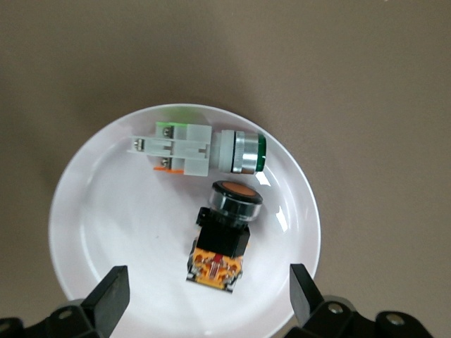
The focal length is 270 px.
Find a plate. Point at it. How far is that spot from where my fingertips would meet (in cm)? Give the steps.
Where the fingertips would meet: pixel (209, 269), depth ≈ 16.4 cm
Plate: pixel (121, 213), depth ≈ 19.9 cm
Forward = object depth − fingertip depth = 19.9 − 16.4 = 3.5 cm
Right of the fingertips ≈ -6.6 cm
Down from the fingertips ≈ -2.8 cm
Distance = √(forward² + right² + down²) = √(3.5² + (-6.6)² + (-2.8)²) = 8.0 cm
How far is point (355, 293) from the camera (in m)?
0.208
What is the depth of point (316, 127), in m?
0.192
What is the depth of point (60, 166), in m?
0.197
